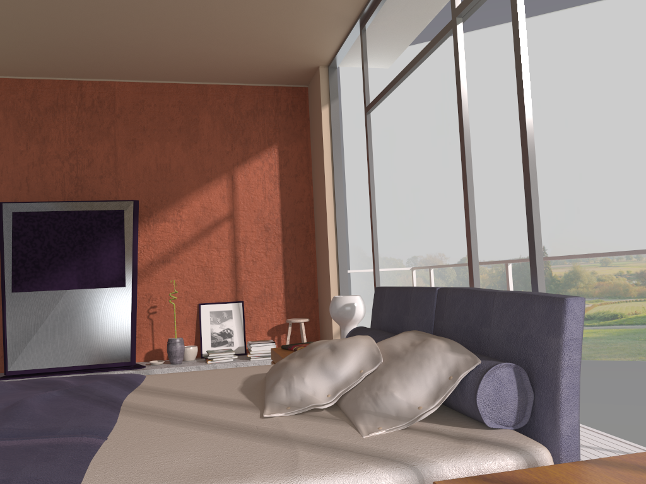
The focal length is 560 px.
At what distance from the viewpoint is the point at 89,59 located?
521 cm

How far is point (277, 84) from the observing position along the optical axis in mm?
6108

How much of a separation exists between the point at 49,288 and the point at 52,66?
2112mm

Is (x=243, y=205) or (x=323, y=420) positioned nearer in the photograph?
(x=323, y=420)

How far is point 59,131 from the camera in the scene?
5590mm

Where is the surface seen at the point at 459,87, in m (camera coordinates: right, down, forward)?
(0.73, -0.82, 2.97)

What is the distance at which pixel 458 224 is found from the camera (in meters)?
21.9

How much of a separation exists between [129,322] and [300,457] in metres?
4.14

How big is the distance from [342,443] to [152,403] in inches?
37.9

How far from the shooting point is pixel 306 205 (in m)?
6.11

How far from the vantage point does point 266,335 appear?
5904mm

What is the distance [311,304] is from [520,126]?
386 cm

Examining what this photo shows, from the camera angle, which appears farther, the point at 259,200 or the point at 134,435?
the point at 259,200

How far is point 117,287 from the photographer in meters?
5.19

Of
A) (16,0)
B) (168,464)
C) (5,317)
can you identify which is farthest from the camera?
(5,317)

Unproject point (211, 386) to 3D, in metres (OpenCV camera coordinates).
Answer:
(-0.49, 0.64, 2.46)

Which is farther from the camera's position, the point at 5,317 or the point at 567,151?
the point at 567,151

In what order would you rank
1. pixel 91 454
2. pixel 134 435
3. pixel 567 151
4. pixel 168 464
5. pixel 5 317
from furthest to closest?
pixel 567 151 → pixel 5 317 → pixel 134 435 → pixel 91 454 → pixel 168 464

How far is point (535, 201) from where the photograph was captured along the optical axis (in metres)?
2.45

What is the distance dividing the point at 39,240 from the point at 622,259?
19.2 meters

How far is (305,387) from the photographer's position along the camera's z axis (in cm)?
197

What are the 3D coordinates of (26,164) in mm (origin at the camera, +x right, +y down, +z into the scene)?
(-2912, -760, 5500)

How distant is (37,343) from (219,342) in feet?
5.43
